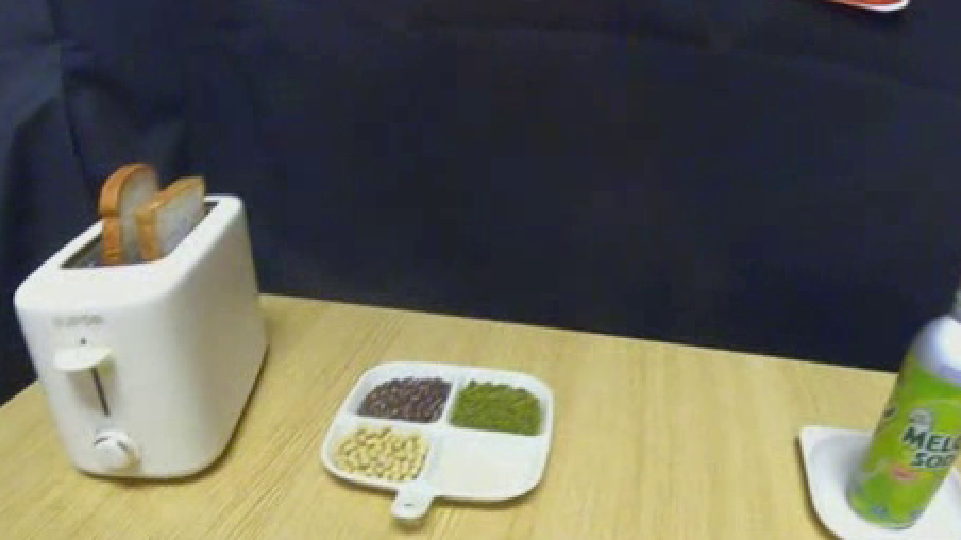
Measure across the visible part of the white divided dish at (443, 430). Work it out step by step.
Physical size ≈ 16.0 cm
Edges: (327, 435), (547, 451)
Size in pixels = sqrt((547 - 327)^2 + (451 - 435)^2) = 221 px
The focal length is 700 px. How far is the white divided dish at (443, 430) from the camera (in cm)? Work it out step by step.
Distance = focal length * physical size / size in pixels = 700 * 16.0 / 221 = 50.7 cm
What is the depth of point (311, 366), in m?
0.626
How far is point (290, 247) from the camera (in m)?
0.855
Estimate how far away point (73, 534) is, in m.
0.421
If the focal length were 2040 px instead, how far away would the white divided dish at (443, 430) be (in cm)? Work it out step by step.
Distance = focal length * physical size / size in pixels = 2040 * 16.0 / 221 = 147.7 cm
